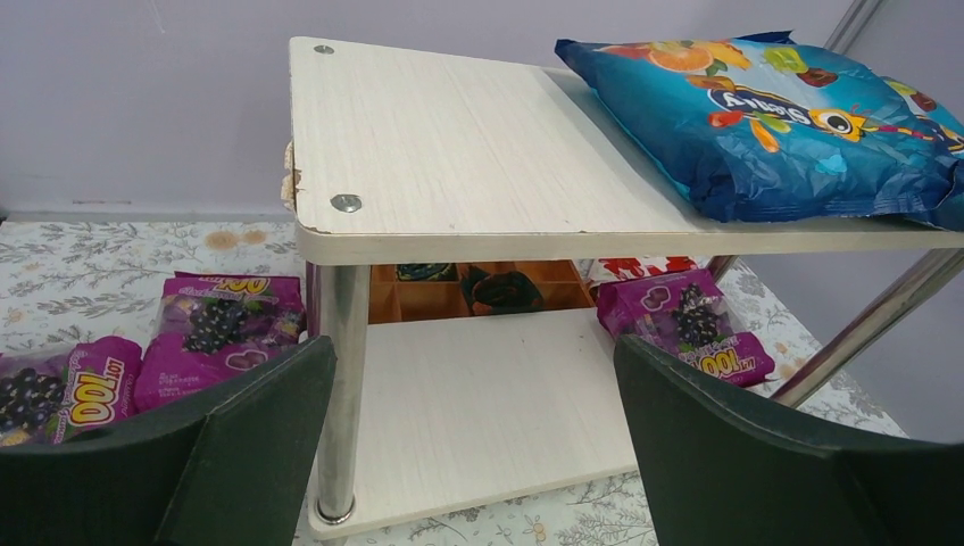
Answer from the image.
Operator: Do you need to move left to be aligned with the silver post at (938, 266)? True or false?
Robot: False.
Operator: right of the claw: the magenta bag at (667, 307)? True or false?
Robot: True.
Operator: Would a 8 cm advance of the TCP along its approach vector fall short of the silver post at (938, 266)? True or false?
Robot: True.
Operator: how far away is the magenta bag at (667, 307) from the camera in this shot
Report lengths in centimetres.
Robot: Approximately 53.8 cm.
